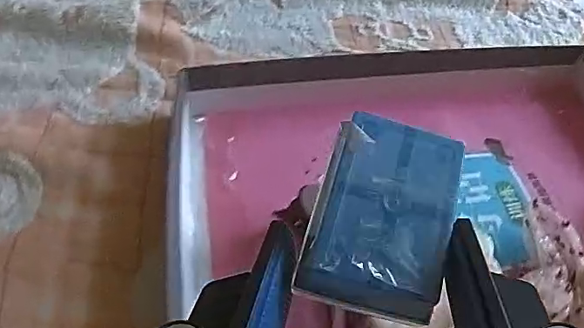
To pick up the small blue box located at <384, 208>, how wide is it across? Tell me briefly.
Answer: About 3.0 cm, judging by the image.
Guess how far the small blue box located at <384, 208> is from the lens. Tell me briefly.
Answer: Looks like 11.8 cm.
